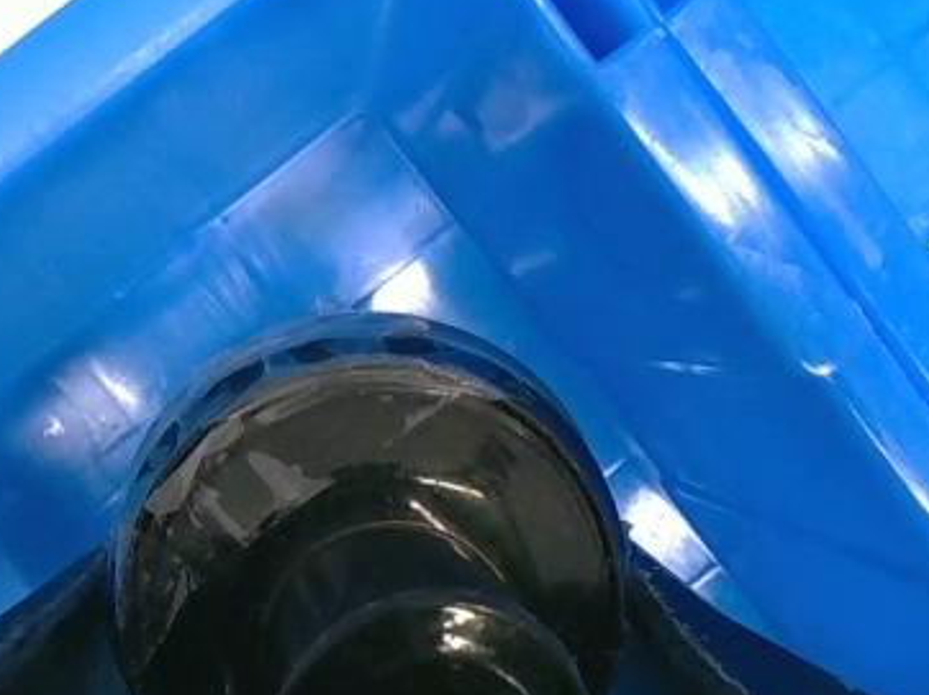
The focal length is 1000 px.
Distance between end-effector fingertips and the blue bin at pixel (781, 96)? 0.083 m
